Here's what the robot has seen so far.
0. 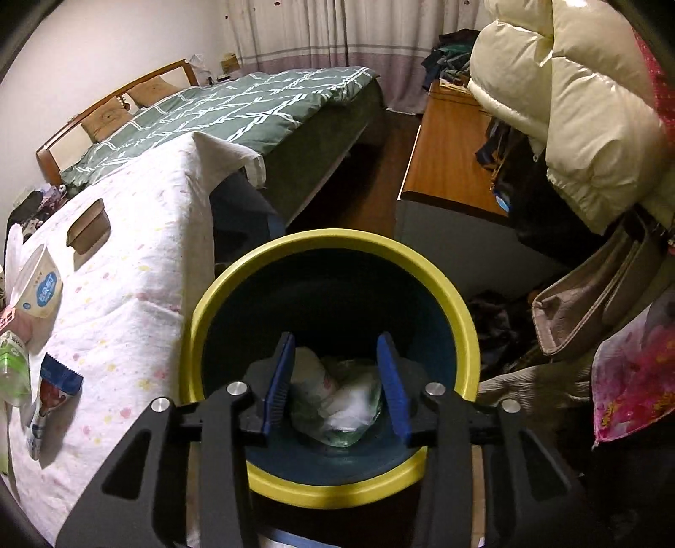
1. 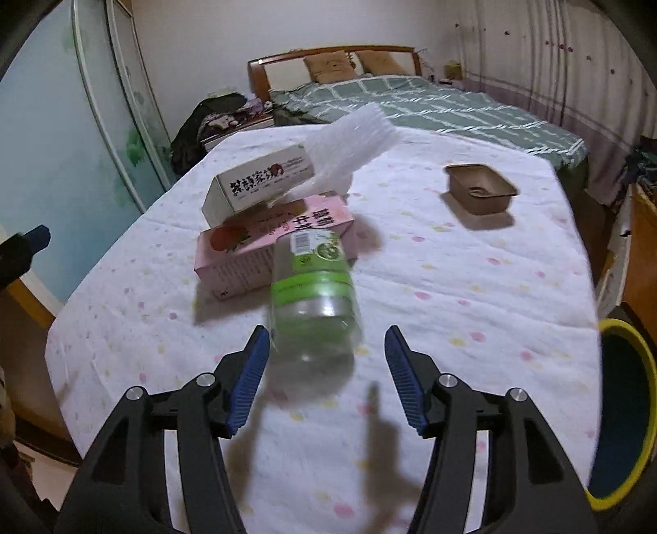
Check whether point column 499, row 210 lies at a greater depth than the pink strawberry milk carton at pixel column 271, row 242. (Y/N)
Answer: Y.
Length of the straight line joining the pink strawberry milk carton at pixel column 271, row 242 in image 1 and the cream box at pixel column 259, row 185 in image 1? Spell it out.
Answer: Forty-one millimetres.
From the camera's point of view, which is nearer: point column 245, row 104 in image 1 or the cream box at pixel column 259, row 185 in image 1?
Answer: The cream box at pixel column 259, row 185 in image 1.
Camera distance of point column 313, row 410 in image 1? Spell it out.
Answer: One hundred twenty-six millimetres.
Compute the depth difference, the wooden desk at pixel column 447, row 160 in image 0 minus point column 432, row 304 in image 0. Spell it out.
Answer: Three hundred fifty-two millimetres.
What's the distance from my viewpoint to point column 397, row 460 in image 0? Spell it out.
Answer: One hundred thirty-nine millimetres.
